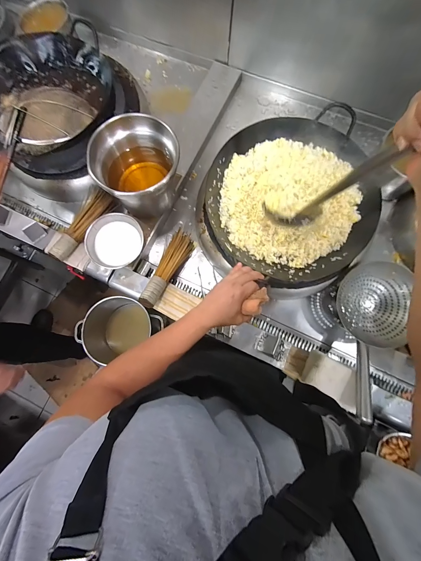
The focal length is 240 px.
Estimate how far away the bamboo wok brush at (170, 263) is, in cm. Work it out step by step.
Edge pixels: (188, 234), (144, 306)
Real size across the line of sight: about 26.0 cm
Size in the image = sqrt((188 - 144)^2 + (306 - 234)^2) = 84 px
Depth = focal length * real size / size in the image = 240 * 26.0 / 84 = 74.3 cm
